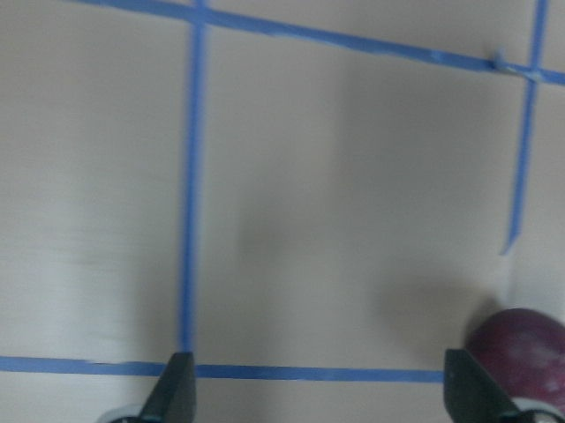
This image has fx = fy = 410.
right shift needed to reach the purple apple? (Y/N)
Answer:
Y.
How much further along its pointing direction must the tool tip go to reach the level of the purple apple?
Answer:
Roughly 4.3 in.
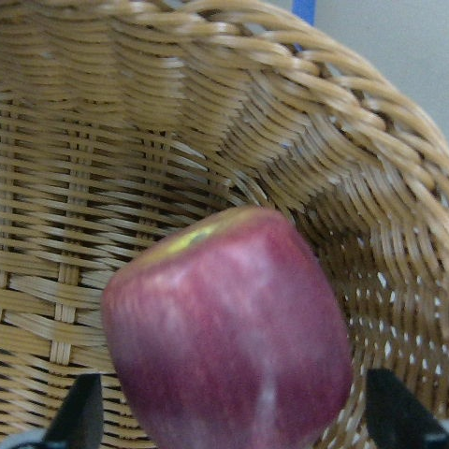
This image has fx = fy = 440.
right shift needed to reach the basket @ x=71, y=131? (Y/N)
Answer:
N.
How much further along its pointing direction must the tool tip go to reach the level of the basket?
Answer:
Roughly 1.3 in.
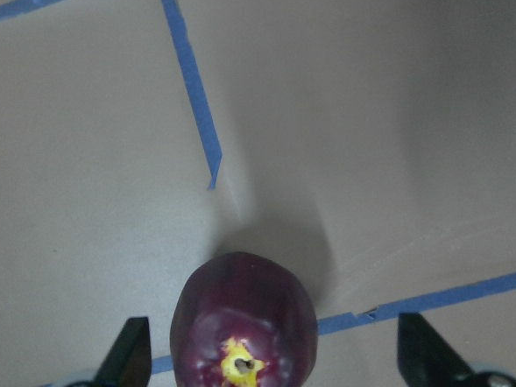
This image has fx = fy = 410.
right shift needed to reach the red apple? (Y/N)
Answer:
N.
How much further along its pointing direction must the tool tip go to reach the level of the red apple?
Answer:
Roughly 0.9 in.
